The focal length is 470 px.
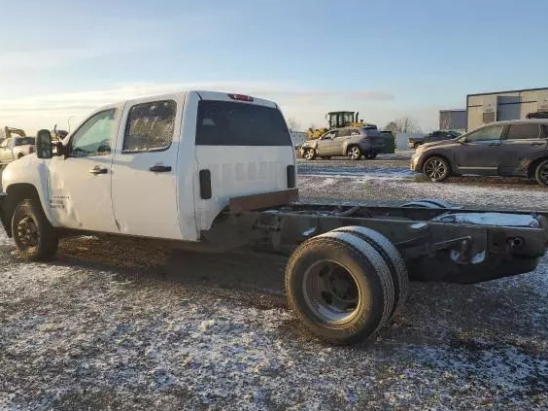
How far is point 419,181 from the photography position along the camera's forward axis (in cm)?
1436

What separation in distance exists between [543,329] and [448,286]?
118 centimetres

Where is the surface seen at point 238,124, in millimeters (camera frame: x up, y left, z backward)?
(864, 381, -4988)

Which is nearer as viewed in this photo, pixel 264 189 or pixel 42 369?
pixel 42 369

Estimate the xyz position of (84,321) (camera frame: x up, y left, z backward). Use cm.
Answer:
(-101, 166, -403)

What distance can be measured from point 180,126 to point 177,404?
8.63 ft

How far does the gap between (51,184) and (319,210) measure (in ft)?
10.6

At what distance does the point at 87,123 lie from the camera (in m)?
5.40

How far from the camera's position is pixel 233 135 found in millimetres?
4892

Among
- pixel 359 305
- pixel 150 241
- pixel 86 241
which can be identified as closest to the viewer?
pixel 359 305

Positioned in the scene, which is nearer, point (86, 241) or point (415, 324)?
point (415, 324)

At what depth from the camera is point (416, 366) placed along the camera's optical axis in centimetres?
316

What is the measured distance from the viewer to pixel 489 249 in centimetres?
346

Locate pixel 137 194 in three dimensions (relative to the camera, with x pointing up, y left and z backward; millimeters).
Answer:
(110, 1402, -4753)

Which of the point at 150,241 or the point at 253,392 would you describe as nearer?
the point at 253,392

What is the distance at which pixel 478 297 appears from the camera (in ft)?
14.7

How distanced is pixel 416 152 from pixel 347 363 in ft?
39.8

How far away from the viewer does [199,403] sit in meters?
2.74

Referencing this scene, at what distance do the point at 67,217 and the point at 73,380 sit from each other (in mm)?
2926

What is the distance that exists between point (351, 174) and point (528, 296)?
12510 millimetres

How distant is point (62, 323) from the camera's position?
3997mm

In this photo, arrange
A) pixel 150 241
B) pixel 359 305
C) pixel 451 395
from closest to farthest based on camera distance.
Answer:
pixel 451 395
pixel 359 305
pixel 150 241

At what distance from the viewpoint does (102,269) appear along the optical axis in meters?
5.66
